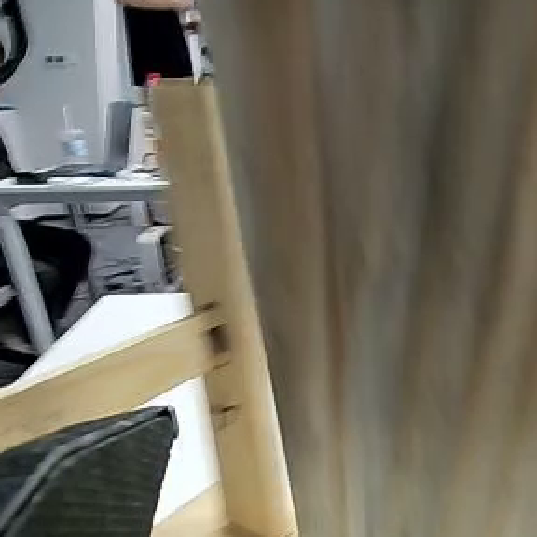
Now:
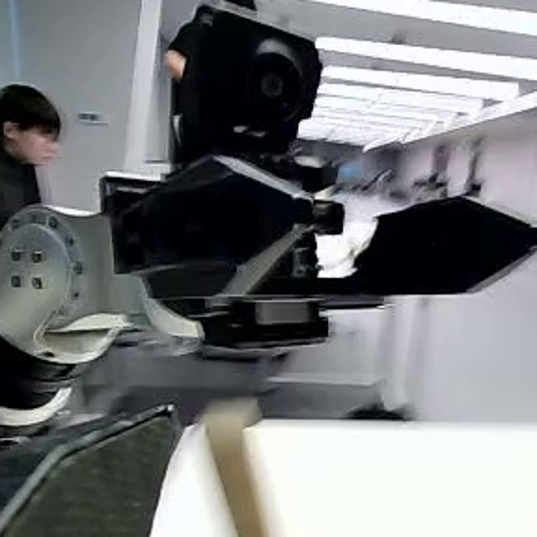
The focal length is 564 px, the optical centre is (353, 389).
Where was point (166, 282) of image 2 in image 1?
moved
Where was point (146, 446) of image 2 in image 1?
on the gripper
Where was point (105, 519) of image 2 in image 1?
on the gripper
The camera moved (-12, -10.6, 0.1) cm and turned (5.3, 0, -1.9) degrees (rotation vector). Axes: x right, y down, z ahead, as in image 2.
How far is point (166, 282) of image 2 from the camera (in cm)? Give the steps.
Match in image 1: it moved, so can't triangulate
Depth by eye ≈ 17.5 cm
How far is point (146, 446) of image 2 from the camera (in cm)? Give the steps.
Match in image 1: it moves with the camera, so can't triangulate
Depth by eye ≈ 8.8 cm
